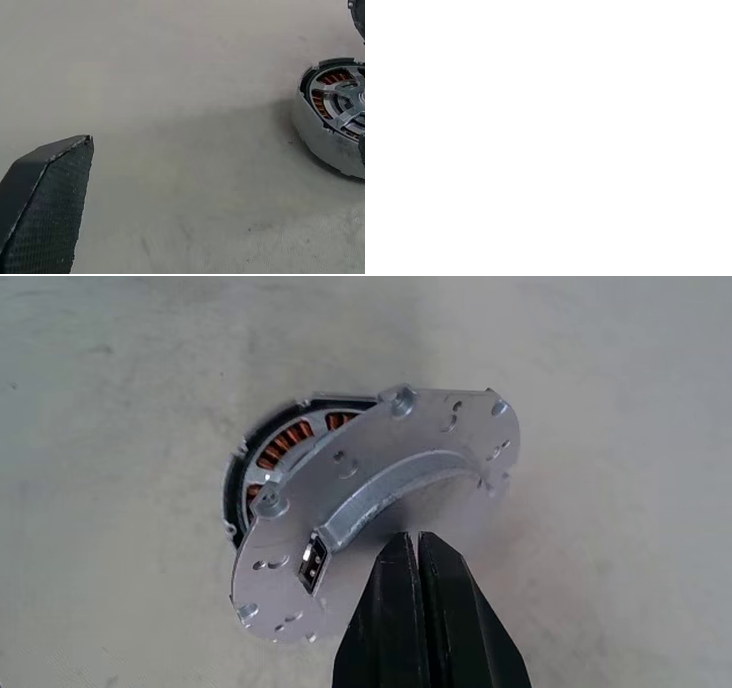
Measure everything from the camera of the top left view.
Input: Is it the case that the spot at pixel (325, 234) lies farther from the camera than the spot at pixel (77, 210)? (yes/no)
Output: Yes
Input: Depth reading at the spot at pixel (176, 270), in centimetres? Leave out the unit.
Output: 18.6
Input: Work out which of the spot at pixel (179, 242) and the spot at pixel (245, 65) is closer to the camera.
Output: spot at pixel (179, 242)
